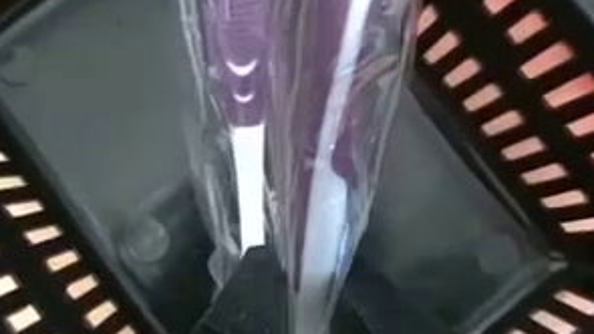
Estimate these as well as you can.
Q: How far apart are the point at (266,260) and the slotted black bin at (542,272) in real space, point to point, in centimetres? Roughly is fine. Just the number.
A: 8
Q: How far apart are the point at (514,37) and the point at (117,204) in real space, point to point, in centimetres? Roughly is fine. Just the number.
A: 9
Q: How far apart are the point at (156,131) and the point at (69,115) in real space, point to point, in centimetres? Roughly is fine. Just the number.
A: 2
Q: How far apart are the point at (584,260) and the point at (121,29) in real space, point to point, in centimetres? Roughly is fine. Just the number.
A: 12
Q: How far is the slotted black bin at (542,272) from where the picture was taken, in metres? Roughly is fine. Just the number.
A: 0.15
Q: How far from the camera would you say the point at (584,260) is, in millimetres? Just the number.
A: 146
